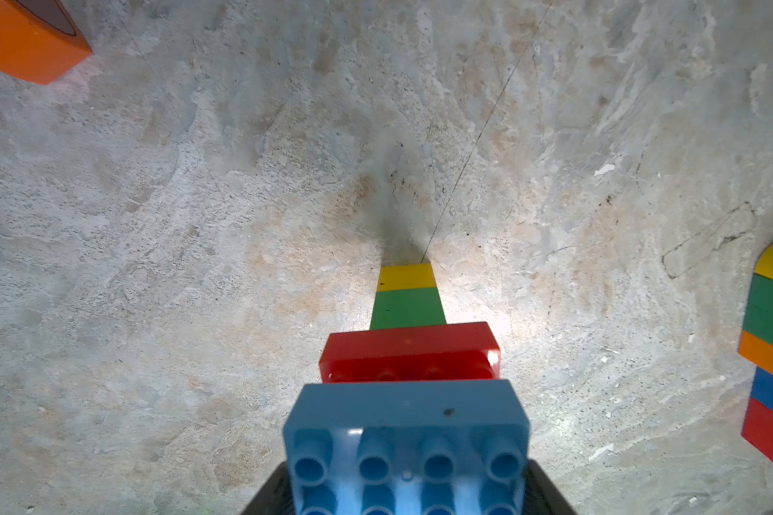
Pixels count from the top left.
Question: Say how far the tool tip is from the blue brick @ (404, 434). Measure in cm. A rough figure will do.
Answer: 2 centimetres.

